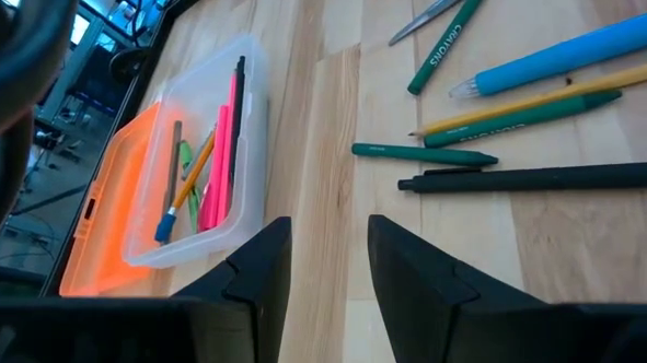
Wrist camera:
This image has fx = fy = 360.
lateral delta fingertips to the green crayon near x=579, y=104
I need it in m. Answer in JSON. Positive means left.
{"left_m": -0.118}
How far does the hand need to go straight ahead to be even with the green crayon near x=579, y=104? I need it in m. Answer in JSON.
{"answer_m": 0.066}
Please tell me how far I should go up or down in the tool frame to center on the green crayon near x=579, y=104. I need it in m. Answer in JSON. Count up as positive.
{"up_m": 0.030}
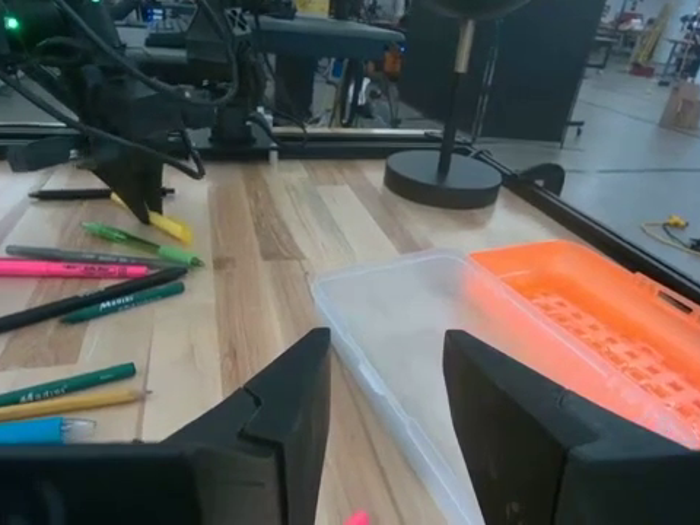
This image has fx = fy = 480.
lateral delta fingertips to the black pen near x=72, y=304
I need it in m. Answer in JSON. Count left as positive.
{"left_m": 0.206}
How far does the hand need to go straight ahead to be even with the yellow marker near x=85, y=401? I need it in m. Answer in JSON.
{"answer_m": 0.126}
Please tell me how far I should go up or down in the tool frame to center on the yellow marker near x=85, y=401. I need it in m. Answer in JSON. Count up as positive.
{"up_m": -0.109}
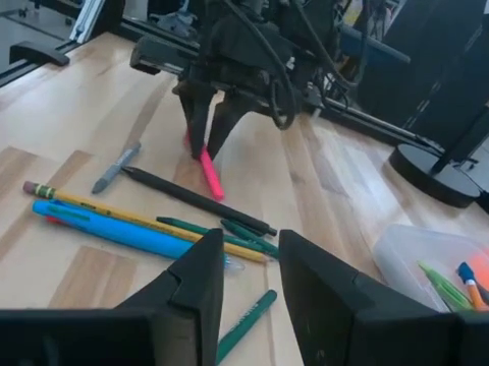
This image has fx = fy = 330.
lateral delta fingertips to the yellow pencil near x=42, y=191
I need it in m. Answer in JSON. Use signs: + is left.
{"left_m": 0.134}
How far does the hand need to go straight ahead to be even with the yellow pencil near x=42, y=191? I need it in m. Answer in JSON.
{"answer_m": 0.115}
